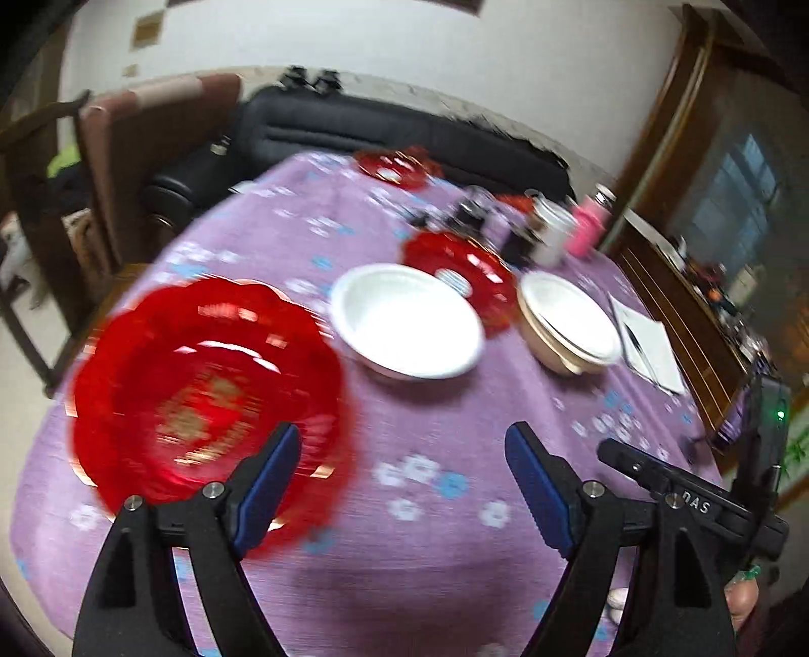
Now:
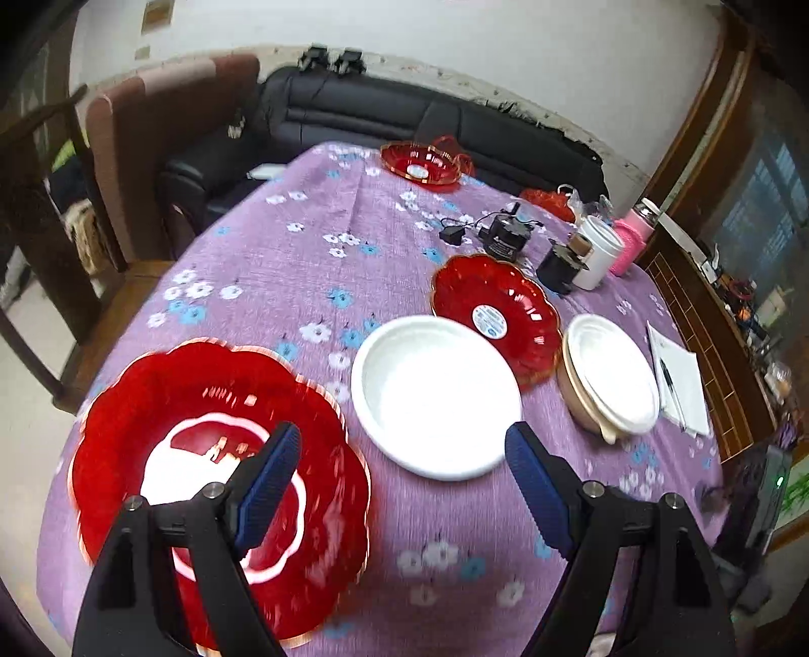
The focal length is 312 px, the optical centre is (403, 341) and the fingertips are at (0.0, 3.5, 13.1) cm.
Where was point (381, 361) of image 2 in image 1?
[358, 298]
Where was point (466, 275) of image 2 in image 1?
[431, 245]
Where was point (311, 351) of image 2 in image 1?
[297, 299]
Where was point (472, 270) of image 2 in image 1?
[436, 242]
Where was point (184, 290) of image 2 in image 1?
[186, 255]
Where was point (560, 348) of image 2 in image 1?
[518, 298]
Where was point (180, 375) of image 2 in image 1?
[187, 306]
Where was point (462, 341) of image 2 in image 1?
[427, 286]
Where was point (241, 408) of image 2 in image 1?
[239, 336]
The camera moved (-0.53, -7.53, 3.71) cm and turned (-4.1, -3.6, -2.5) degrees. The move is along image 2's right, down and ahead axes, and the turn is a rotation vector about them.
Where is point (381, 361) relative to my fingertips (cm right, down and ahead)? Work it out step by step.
Match in image 1: (358, 298)
Lens distortion: small
Corrected for the turn = (358, 298) rotated by (4.1, 3.6, 2.5) degrees = (380, 274)
Shift in y = 274 - 361 = -87 px
Pixels from centre = 274 - 341 = -67 px
Depth = (focal length * move down - pixels from centre * move ahead) / shift = (312 * (-7.53) - (-67) * 3.71) / (-87) = (-2349.36 - (-248.57)) / (-87) = -2100.79 / (-87) = 24.1 cm
Right of the camera = (x - centre x) * depth / focal length = (381 - 403) * 24.1 / 312 = -1.7 cm
Down from the camera = (y - centre y) * depth / focal length = (361 - 341) * 24.1 / 312 = 1.5 cm
From the fingertips = (right, down, depth) - fingertips = (-1.7, 1.5, 24.1) - (0.0, 3.5, 13.1) = (-1.7, -2.0, 11.0) cm
Between the fingers? no
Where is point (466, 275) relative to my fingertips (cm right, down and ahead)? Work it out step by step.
Match in image 1: (431, 245)
Lens distortion: small
Corrected for the turn = (431, 245) rotated by (4.1, 3.6, 2.5) degrees = (457, 221)
Shift in y = 221 - 275 = -54 px
Pixels from centre = 221 - 341 = -120 px
Depth = (focal length * move down - pixels from centre * move ahead) / shift = (312 * (-7.53) - (-120) * 3.71) / (-54) = (-2349.36 - (-445.2)) / (-54) = -1904.16 / (-54) = 35.3 cm
Right of the camera ~ 7.4 cm
Down from the camera ~ -7.7 cm
From the fingertips = (right, down, depth) - fingertips = (7.4, -7.7, 35.3) - (0.0, 3.5, 13.1) = (7.4, -11.2, 22.2) cm
Between the fingers? no
